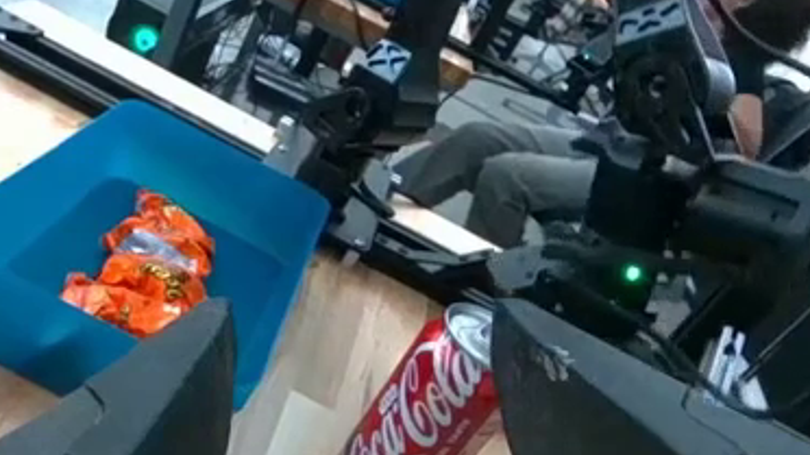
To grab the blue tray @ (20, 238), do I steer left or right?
Left

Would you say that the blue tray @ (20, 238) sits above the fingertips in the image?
Yes

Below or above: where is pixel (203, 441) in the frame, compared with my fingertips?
Below

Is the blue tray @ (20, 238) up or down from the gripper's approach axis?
Down

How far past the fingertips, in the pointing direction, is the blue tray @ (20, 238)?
Roughly 33.3 centimetres

